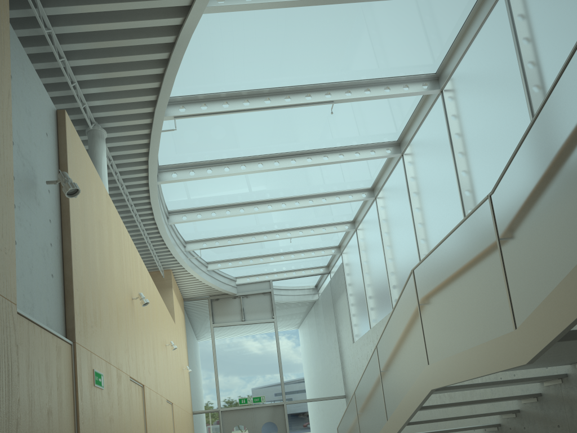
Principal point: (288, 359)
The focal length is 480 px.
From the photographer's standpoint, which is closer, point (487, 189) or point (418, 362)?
point (418, 362)

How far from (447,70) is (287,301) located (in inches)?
353

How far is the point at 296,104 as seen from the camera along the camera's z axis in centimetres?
686

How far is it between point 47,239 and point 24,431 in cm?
157

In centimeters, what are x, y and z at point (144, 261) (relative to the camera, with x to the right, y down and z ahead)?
(-336, -230, 1116)

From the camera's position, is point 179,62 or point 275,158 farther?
point 275,158

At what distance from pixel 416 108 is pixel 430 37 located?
5.03ft

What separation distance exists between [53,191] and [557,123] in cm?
360

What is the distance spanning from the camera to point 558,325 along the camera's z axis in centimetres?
283

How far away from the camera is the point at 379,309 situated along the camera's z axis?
11.0m

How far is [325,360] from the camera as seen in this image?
15.0 m

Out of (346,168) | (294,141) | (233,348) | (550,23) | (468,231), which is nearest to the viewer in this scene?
(468,231)

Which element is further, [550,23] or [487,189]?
[487,189]

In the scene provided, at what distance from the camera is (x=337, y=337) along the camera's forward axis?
49.9 ft

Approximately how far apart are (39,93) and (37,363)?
2216mm

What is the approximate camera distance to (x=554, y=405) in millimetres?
5280

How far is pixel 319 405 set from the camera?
1479cm

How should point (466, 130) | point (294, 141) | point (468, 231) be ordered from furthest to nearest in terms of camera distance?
point (294, 141) > point (466, 130) > point (468, 231)

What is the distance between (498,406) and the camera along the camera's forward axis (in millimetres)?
6403

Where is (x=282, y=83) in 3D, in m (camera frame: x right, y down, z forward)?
(-0.08, -3.87, 6.69)

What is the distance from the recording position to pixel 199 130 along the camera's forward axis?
7.40m

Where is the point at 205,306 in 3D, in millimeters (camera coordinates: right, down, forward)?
(-2575, -1666, 14930)

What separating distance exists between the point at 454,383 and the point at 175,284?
986cm
